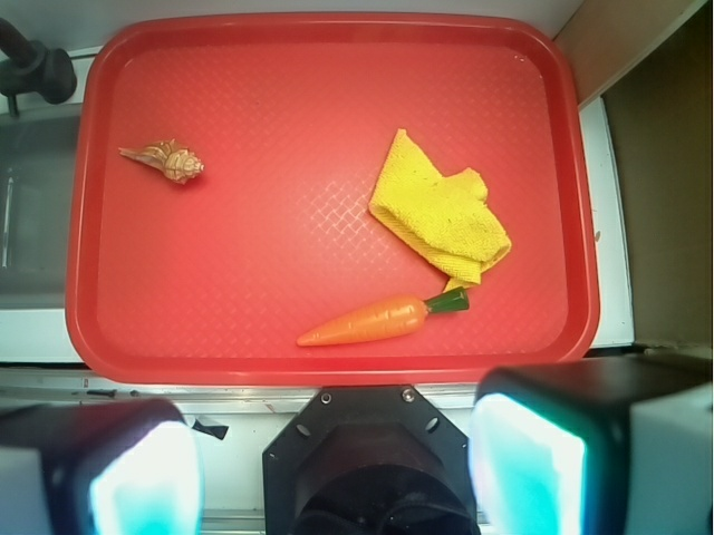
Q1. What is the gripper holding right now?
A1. The gripper isn't holding anything.

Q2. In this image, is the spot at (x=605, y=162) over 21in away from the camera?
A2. nope

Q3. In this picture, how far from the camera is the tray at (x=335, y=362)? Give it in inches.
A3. approx. 11.0in

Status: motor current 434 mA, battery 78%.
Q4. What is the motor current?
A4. 434 mA

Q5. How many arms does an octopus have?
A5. An octopus has eight arms.

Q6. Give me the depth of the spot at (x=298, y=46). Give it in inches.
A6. approx. 11.9in

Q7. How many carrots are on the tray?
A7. There is one carrot on the tray.

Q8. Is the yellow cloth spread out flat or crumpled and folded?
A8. Crumpled and folded

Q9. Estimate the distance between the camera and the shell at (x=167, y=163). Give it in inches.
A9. approx. 10.5in

